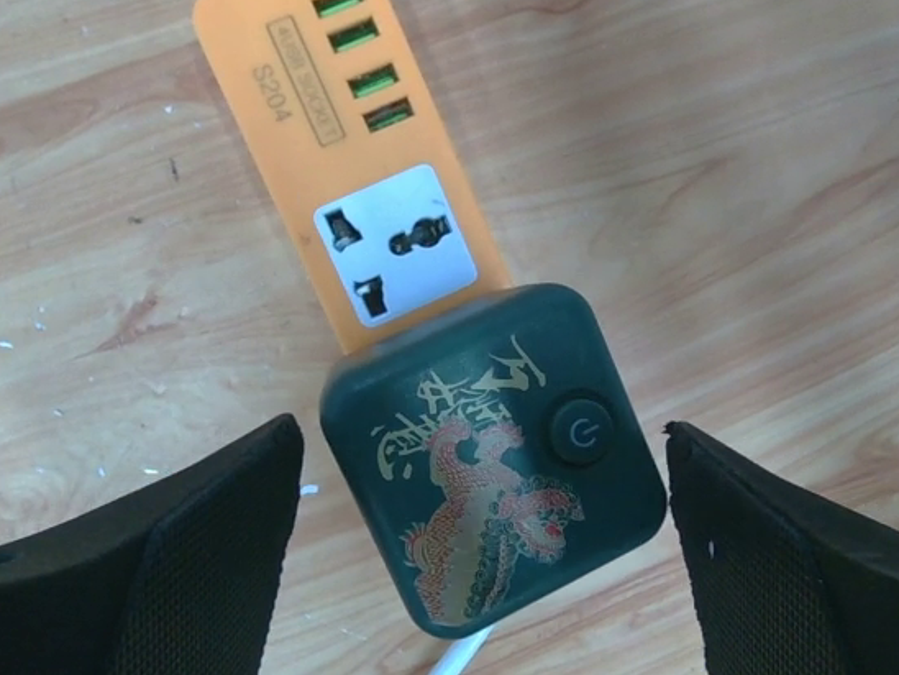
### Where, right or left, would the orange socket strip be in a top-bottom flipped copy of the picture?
left

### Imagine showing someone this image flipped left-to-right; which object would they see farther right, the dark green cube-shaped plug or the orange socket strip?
the orange socket strip

